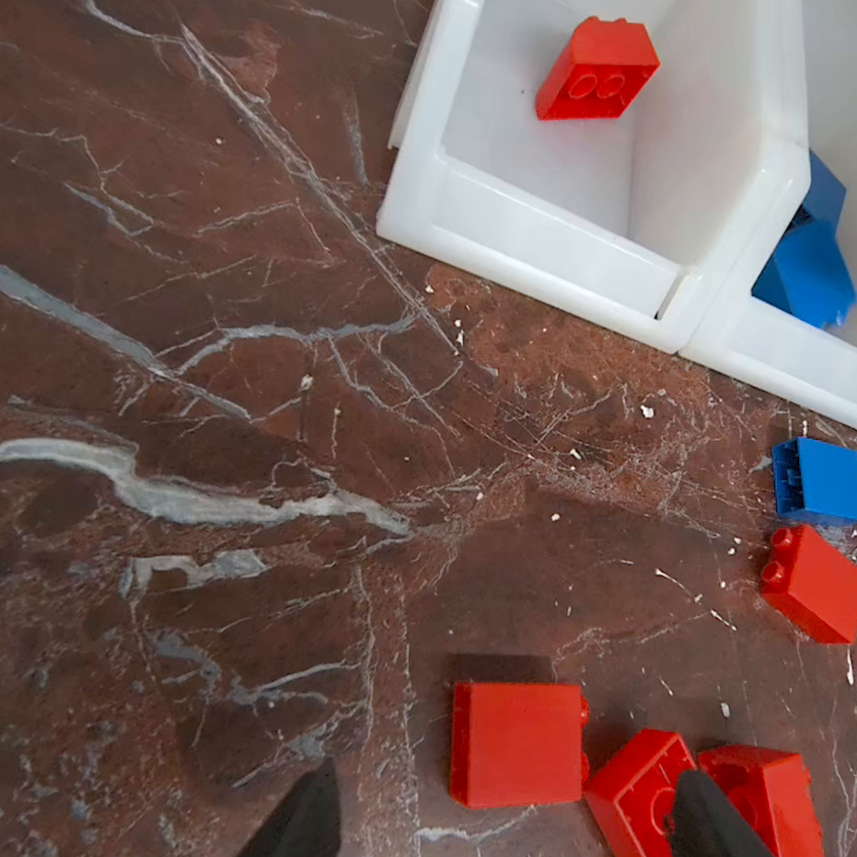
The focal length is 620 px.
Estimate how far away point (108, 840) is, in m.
0.154
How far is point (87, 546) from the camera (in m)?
0.168
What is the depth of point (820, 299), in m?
0.277
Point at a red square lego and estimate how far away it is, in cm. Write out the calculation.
Pixel: (513, 735)
Opposite edges: (451, 745), (583, 745)
Size in pixels = 583 - 451 = 132 px
True size ≈ 4.2 cm
Distance from the camera = focal length * true size / size in pixels = 620 * 4.2 / 132 = 19.7 cm
